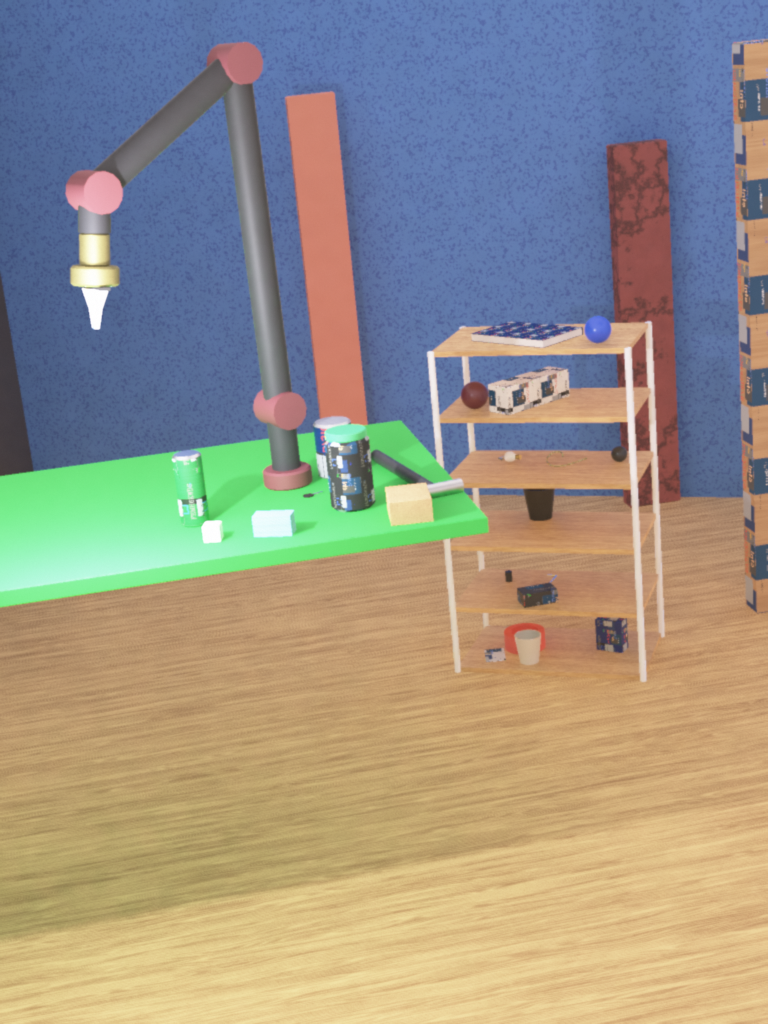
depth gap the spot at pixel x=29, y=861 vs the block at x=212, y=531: 0.73 metres
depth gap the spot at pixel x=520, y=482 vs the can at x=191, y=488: 1.20 metres
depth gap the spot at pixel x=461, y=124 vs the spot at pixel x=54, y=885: 1.97 metres
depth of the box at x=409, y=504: 2.76 metres
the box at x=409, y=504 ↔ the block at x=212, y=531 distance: 0.35 metres
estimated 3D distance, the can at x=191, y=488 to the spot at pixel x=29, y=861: 1.13 metres
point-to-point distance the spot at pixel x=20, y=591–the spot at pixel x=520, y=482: 1.71 metres
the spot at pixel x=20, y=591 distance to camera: 2.64 metres
